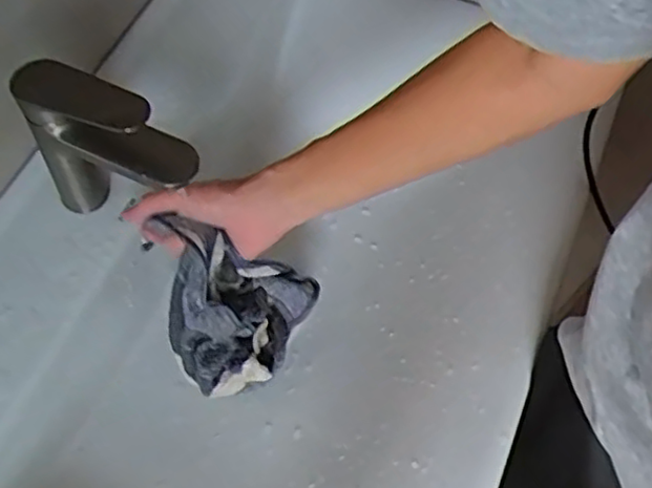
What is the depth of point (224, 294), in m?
0.593
